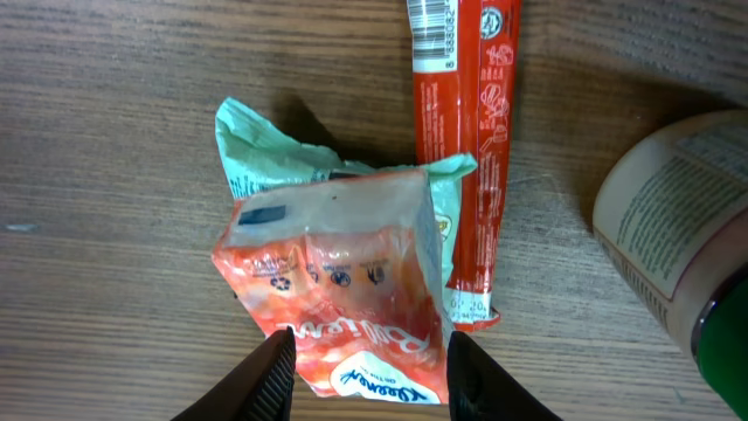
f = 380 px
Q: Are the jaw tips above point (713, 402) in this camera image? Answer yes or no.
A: Yes.
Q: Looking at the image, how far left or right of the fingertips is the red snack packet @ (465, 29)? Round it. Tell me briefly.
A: 3 cm right, roughly.
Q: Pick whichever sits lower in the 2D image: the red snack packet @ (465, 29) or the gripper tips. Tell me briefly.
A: The gripper tips are lower in the 2D image.
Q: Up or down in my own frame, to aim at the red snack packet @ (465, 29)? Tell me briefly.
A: Up, in its own frame.
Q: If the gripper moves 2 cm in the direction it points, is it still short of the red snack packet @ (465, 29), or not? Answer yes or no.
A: yes
